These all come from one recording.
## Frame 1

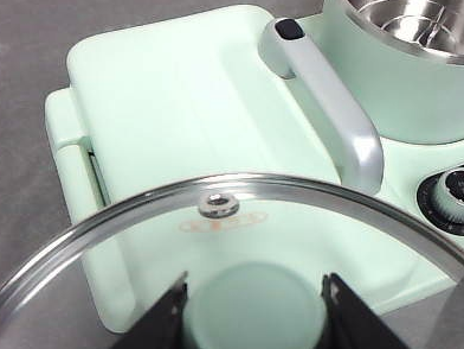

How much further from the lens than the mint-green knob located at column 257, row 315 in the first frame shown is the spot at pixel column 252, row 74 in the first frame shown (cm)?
About 28.6 cm.
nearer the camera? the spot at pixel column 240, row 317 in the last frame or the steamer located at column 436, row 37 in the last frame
The spot at pixel column 240, row 317 in the last frame.
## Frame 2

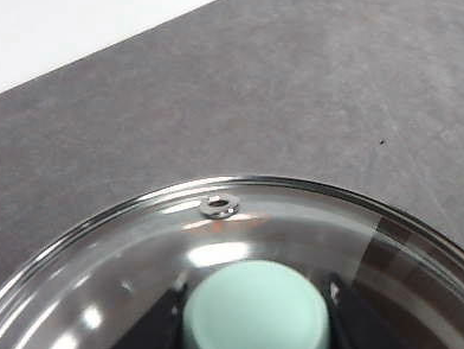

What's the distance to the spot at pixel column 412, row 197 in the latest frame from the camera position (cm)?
About 40.0 cm.
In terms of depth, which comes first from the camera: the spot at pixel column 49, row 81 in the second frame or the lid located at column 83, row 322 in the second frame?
The lid located at column 83, row 322 in the second frame.
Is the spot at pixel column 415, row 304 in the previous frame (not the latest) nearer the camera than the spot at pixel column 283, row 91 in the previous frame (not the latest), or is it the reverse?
The spot at pixel column 415, row 304 in the previous frame (not the latest).
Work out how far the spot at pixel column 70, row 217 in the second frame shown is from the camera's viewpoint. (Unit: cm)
About 38.8 cm.
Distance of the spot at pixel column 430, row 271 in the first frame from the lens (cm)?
About 17.3 cm.
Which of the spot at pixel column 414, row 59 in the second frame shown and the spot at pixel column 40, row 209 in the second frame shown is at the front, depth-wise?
The spot at pixel column 40, row 209 in the second frame shown.
